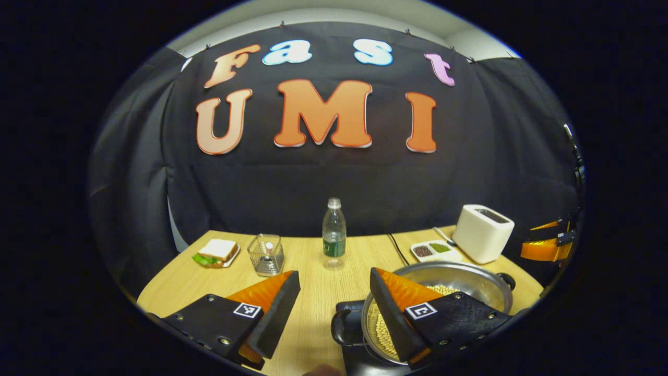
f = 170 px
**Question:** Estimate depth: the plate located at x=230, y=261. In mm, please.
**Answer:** About 385 mm from the camera.

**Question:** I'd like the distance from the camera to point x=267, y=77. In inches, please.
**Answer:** Its depth is about 17.9 in.

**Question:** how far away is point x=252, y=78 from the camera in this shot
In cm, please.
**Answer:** The depth is 44.9 cm.

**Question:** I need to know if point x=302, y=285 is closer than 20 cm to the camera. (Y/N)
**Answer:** N

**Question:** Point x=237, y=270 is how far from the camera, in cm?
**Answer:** I'd estimate 36.9 cm.

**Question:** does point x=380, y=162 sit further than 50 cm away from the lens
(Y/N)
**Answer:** Y

